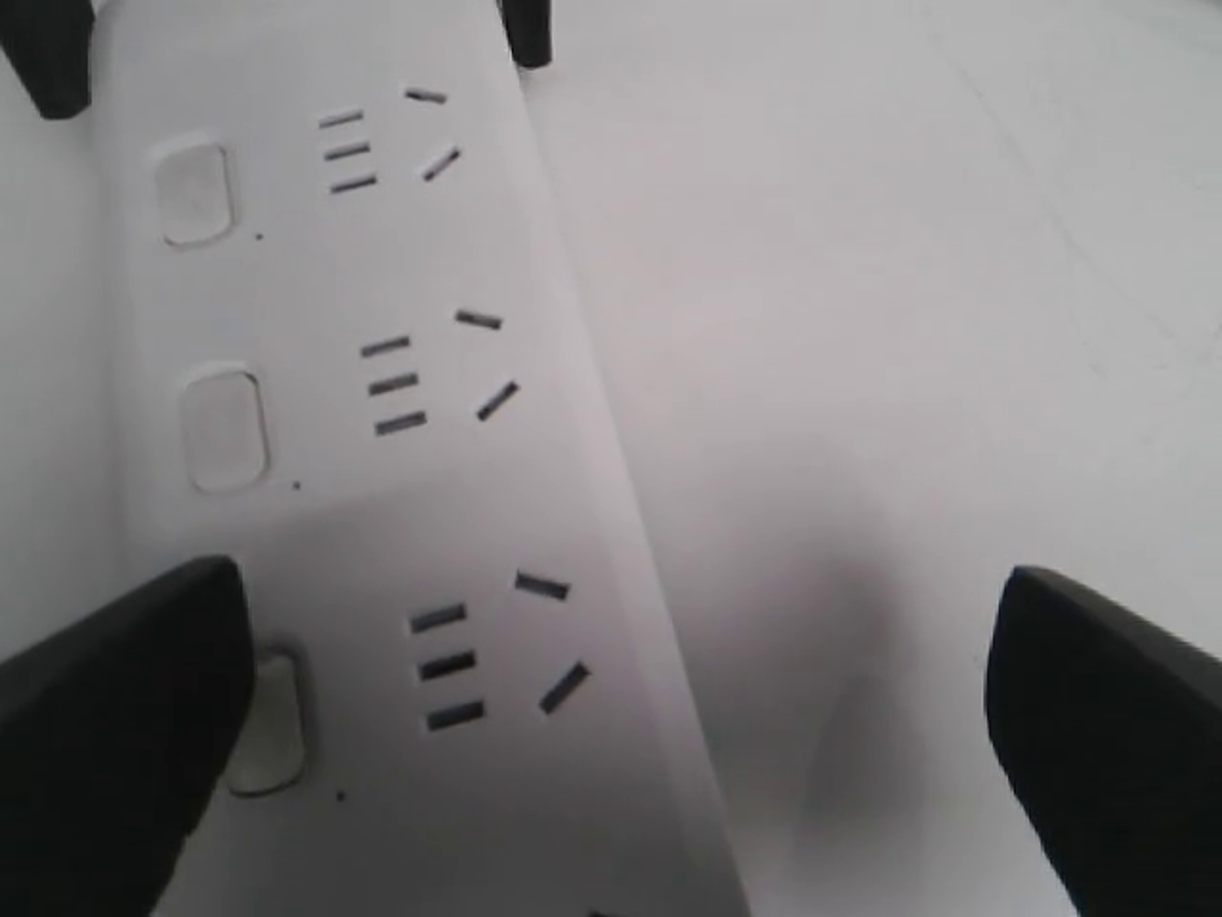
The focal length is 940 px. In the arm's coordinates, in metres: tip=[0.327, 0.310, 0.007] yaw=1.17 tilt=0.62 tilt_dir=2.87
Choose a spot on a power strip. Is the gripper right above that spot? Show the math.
Power strip: pixel (260, 134)
Spot straight below the gripper: (621, 679)
Error right in the image ~ -0.055 m
Error up in the image ~ 0.079 m
Image right, in the arm's axes = (cos(yaw), sin(yaw)) = (cos(1.17), sin(1.17)) = (0.390, 0.921)
Image up, in the arm's axes = (-sin(yaw), cos(yaw)) = (-0.921, 0.390)
Move = error right * image right + error up * image up = -0.055 * (0.390, 0.921) + 0.079 * (-0.921, 0.390) = (-0.094, -0.020) m
New position = tip + move = (0.327, 0.310) + (-0.094, -0.020) = (0.233, 0.290) m
Distance to move = sqrt((-0.094)**2 + (-0.020)**2) = 0.096 m
Lined up (within 0.02 m)? 0.096 >= 0.02, so no
